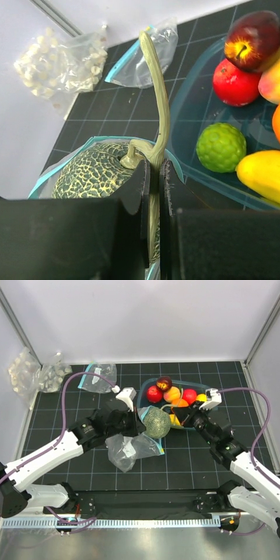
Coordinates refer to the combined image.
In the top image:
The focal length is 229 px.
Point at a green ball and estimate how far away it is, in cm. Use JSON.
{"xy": [221, 147], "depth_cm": 31.2}
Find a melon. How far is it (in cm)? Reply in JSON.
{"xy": [92, 173], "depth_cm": 17.4}
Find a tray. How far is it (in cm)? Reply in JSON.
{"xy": [194, 108], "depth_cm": 46.2}
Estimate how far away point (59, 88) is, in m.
0.758
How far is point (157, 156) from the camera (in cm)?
13.9
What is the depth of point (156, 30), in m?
0.634
